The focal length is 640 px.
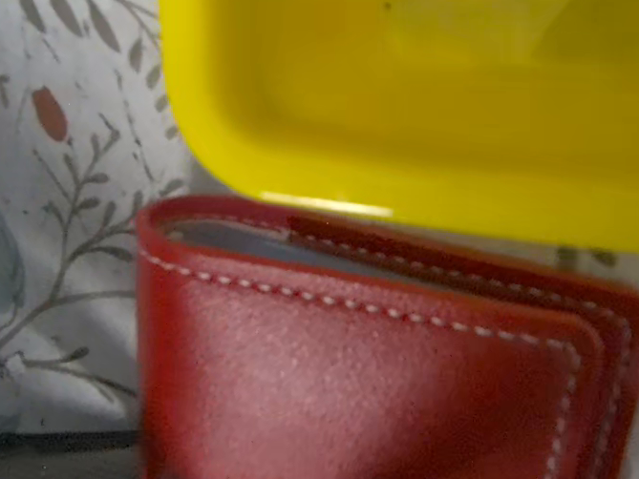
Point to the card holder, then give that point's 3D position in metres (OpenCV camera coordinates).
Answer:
(363,409), at (0.006, 0.022, 0.088)

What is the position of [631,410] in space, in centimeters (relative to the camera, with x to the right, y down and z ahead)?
(4.5, 2.3, 8.8)

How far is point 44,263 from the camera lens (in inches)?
5.29

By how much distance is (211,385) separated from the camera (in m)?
0.10

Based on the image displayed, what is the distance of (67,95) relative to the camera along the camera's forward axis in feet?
0.40

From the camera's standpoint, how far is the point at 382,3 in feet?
0.30

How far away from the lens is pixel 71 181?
12.6cm

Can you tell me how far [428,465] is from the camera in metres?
0.09

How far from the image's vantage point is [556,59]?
0.09 metres

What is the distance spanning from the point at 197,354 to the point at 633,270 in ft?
0.21

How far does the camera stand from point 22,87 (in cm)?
12.5

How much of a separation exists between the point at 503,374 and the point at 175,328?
0.05 meters

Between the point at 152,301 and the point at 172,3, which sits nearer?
the point at 172,3

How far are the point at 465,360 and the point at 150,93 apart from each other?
69mm

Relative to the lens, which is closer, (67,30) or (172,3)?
(172,3)

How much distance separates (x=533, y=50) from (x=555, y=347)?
0.04m

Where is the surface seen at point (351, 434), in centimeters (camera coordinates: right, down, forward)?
(0.5, 2.6, 8.9)
